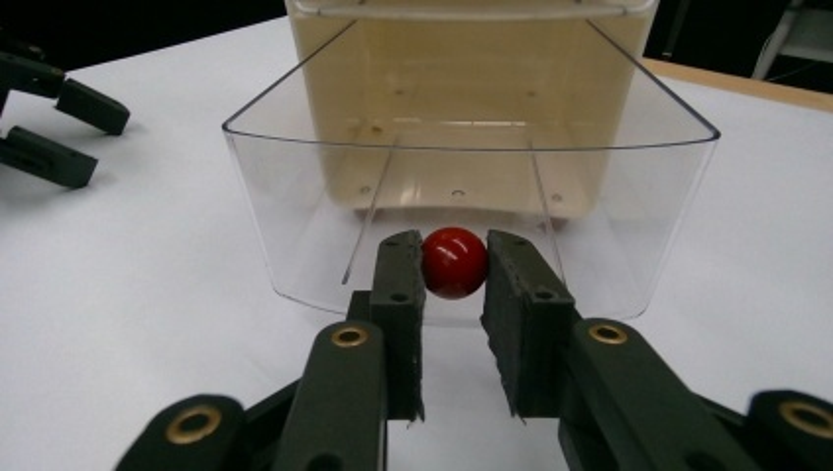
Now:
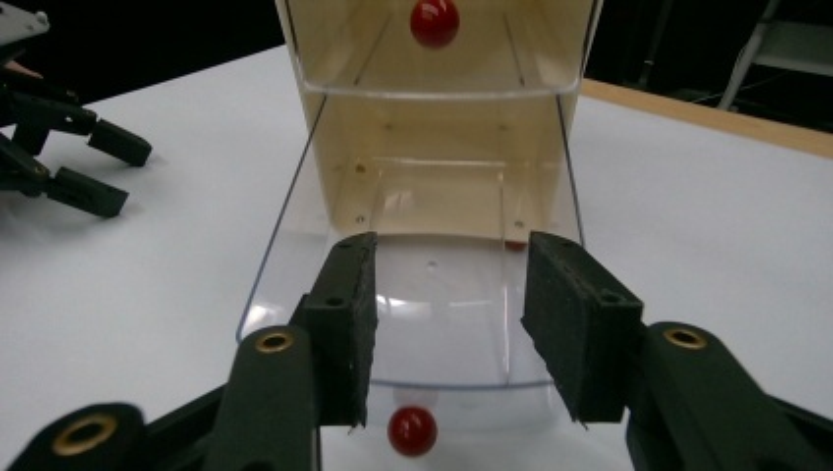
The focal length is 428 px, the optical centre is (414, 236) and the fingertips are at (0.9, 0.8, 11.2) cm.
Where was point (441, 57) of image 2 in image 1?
out of view
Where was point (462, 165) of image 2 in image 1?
[487, 131]
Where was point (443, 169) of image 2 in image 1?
[464, 135]
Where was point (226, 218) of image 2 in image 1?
[209, 190]
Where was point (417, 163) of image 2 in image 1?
[434, 126]
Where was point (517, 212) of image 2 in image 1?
[554, 184]
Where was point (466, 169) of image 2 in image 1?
[492, 135]
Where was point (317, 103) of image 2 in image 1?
[318, 39]
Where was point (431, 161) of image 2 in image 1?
[450, 126]
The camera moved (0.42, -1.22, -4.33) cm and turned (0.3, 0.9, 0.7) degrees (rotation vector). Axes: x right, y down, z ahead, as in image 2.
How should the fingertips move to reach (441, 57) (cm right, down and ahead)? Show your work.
Match in image 1: out of view, so can't triangulate
Depth by eye ≈ 18.6 cm
Right of the camera = (x - centre x) × depth / focal length = (441 - 414) × 18.6 / 428 = 1.2 cm
Down from the camera = (y - centre y) × depth / focal length = (57 - 236) × 18.6 / 428 = -7.8 cm
Offset = (right, down, depth) - fingertips = (1.2, -7.8, 18.6) - (0.9, 0.8, 11.2) = (0.3, -8.6, 7.4) cm
Between the fingers? no
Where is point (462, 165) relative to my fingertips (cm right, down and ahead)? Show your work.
Match in image 1: (487, 131)
Lens distortion: small
Without the rotation = (487, 131) rotated by (-0.3, -0.9, -0.7) degrees = (479, 133)
Shift in y = 133 - 165 = -32 px
Pixels from centre = 133 - 236 = -103 px
Depth = (focal length × move down - pixels from centre × move ahead) / shift = (428 × (-1.22) - (-103) × (-4.33)) / (-32) = (-522.16 - 445.99) / (-32) = -968.15 / (-32) = 30.3 cm
Right of the camera = (x - centre x) × depth / focal length = (462 - 414) × 30.3 / 428 = 3.4 cm
Down from the camera = (y - centre y) × depth / focal length = (165 - 236) × 30.3 / 428 = -5.0 cm
Offset = (right, down, depth) - fingertips = (3.4, -5.0, 30.3) - (0.9, 0.8, 11.2) = (2.5, -5.8, 19.1) cm
Between the fingers? no
